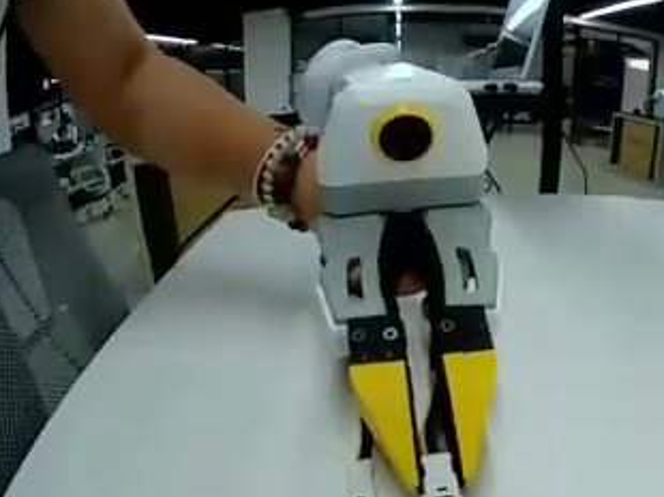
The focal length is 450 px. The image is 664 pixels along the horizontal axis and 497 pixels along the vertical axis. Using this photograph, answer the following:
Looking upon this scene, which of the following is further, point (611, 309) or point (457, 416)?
point (611, 309)

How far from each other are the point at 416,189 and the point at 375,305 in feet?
0.19

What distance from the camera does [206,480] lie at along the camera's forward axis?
0.18m

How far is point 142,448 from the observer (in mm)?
200

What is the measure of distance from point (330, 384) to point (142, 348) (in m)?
0.15

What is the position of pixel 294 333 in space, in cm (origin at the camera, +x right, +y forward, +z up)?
(-2.5, 28.7, -5.3)

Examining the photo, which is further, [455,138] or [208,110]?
[208,110]

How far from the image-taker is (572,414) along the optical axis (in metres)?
0.18

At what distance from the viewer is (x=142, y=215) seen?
204.5 centimetres

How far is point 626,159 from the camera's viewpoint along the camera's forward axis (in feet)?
13.92

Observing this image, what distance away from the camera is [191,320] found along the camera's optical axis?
1.067 feet

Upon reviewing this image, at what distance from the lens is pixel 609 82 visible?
4949 millimetres

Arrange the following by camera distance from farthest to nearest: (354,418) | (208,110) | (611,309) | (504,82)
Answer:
1. (504,82)
2. (208,110)
3. (611,309)
4. (354,418)

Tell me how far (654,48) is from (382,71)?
6722mm

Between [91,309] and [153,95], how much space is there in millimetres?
170

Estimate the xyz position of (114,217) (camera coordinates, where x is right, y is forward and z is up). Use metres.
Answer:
(-2.360, 4.487, 0.427)

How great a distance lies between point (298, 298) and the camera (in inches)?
13.18

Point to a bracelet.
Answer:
[279, 168]
